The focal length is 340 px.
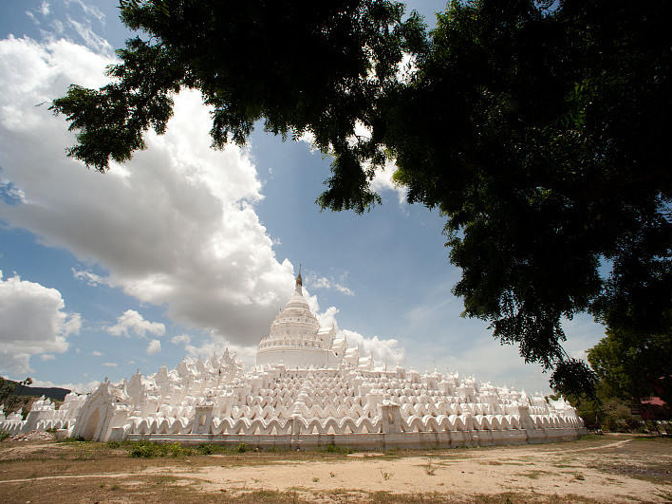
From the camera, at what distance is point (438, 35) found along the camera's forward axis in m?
7.89

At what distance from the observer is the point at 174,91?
8552 mm

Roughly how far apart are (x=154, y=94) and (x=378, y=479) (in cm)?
1112

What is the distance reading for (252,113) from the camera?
751 centimetres

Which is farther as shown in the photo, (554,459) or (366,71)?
(554,459)

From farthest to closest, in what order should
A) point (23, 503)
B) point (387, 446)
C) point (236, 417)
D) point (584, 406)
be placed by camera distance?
point (584, 406) → point (236, 417) → point (387, 446) → point (23, 503)

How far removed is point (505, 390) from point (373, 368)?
49.9ft

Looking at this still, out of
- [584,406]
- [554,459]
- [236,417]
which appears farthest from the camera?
[584,406]

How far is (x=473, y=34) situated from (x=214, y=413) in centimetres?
2622

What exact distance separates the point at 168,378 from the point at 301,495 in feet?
118

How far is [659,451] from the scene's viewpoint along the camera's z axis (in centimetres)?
1865

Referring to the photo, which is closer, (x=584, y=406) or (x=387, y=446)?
(x=387, y=446)

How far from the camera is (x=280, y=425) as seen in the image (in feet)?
55.6

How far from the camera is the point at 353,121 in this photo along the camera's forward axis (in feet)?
27.0

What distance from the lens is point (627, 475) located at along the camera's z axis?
10.4 m

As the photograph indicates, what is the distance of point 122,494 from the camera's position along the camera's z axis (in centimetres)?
691

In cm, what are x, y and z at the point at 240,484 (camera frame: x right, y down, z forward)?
(-230, 560, 810)

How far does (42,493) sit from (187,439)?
1142cm

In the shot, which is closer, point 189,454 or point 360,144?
point 360,144

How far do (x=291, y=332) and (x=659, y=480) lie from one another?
48657 mm

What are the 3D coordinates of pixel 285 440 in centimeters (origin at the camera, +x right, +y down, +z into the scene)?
(-248, 918, 1634)

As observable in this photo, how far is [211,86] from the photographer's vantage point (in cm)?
776

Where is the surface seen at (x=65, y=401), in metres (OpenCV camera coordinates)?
(-26.42, 14.63, 32.77)
